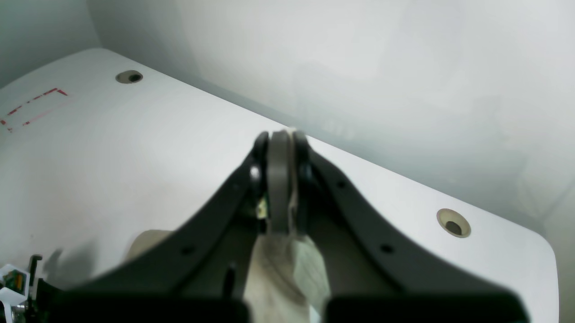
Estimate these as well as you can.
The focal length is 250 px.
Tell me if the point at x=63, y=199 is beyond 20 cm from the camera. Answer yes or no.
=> Yes
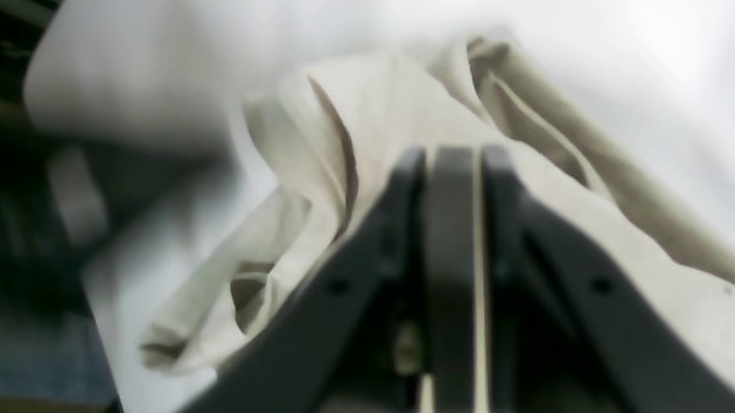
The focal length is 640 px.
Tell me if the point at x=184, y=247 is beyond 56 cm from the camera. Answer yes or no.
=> No
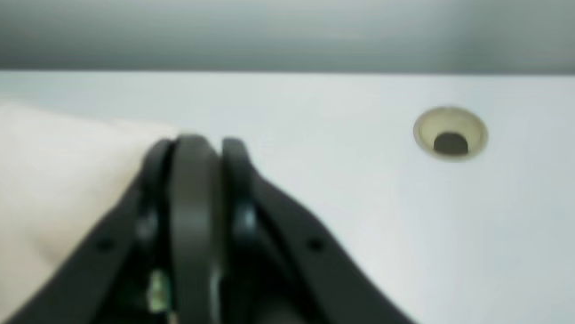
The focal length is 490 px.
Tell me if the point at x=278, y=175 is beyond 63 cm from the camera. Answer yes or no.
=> No
